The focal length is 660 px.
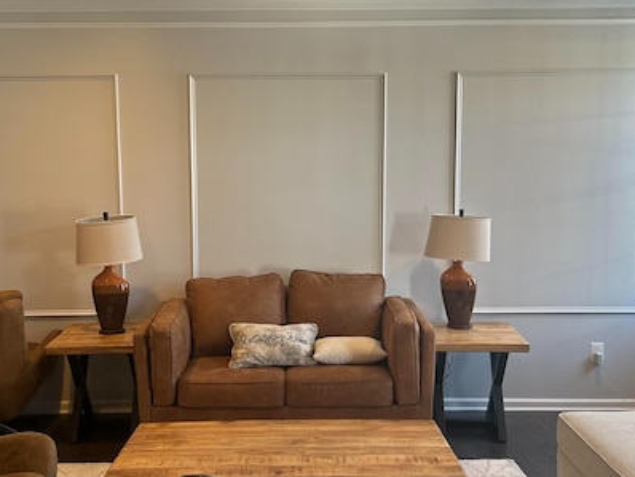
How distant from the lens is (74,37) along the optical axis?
12.7ft

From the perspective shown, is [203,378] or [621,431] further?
[203,378]

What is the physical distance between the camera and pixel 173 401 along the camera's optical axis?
3.25m

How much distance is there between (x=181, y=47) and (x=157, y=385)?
1.97m

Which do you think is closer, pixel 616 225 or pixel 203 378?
pixel 203 378

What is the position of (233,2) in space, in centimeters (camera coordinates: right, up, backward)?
(-49, 138, -385)

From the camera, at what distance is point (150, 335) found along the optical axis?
3223 millimetres

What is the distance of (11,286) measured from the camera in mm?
3969

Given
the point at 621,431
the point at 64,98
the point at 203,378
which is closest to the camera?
the point at 621,431

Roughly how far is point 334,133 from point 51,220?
5.83 ft

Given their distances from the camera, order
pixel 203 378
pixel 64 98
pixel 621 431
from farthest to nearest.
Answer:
pixel 64 98, pixel 203 378, pixel 621 431

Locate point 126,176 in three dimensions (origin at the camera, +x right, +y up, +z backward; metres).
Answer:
(-1.14, 0.37, -3.94)

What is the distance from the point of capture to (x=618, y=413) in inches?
105

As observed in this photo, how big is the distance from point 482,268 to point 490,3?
1.56 m

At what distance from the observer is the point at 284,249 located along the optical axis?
402 cm

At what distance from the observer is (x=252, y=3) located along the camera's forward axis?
152 inches

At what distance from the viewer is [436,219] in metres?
3.72

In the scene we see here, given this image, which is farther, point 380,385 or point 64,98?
point 64,98

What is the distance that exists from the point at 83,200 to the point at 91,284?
525 mm

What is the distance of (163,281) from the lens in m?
4.01

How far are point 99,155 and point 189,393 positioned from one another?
1.58 m

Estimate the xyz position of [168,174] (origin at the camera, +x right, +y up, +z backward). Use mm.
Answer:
(-895, 383, -3947)

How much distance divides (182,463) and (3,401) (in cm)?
162
